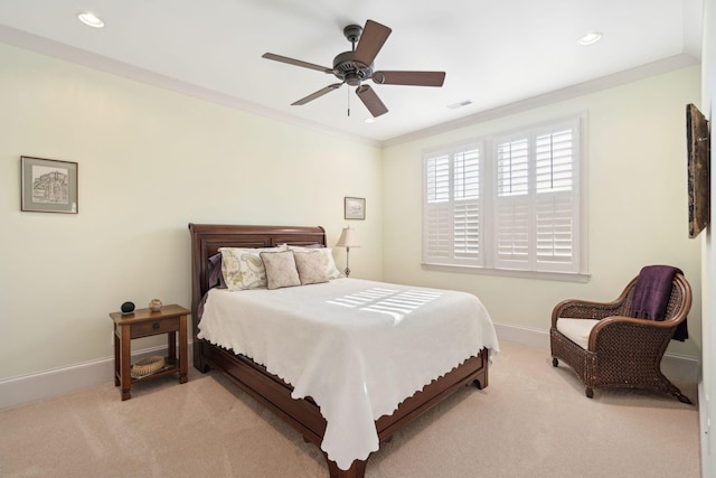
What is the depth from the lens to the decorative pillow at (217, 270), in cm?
333.8
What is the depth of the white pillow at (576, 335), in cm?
293.3
